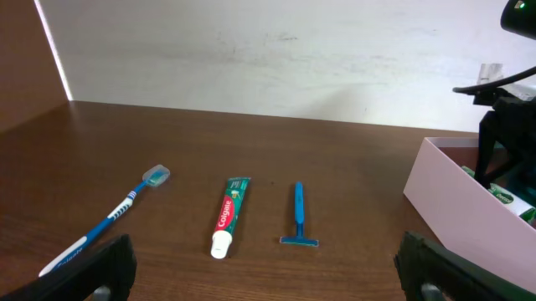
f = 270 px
If the left side of the image is trimmed away right up to the gripper, is the toothpaste tube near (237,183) removed?
A) no
B) yes
-> B
Viewing this photo on a small screen that starts at the top and scrolls down, which of the toothpaste tube or the cap near (222,238) comes into view last?
A) the toothpaste tube
B) the cap
-> B
Turn the image a quarter turn anticlockwise: which of the cap near (222,238) or the toothpaste tube is then nearer the left-hand edge?
A) the toothpaste tube
B) the cap
-> A
